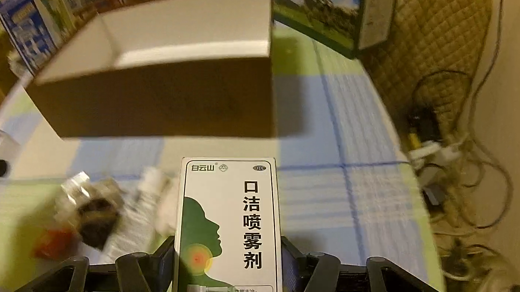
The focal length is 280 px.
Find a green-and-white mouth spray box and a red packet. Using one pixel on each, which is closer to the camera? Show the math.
Green-and-white mouth spray box: pixel (228, 234), depth ≈ 12.5 cm
Red packet: pixel (52, 242), depth ≈ 26.3 cm
Depths: 12.5 < 26.3
Closer: green-and-white mouth spray box
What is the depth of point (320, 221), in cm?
26.9
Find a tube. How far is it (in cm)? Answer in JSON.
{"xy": [150, 201], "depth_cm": 28.9}
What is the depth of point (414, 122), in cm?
64.6
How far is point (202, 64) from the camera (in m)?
0.255
